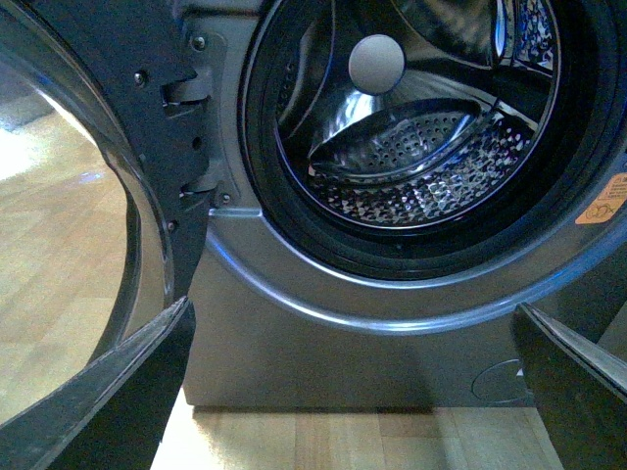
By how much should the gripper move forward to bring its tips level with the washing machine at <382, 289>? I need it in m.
0.321 metres forward.
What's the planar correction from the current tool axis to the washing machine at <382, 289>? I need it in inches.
Shift 3.1 inches right and 9.3 inches down.
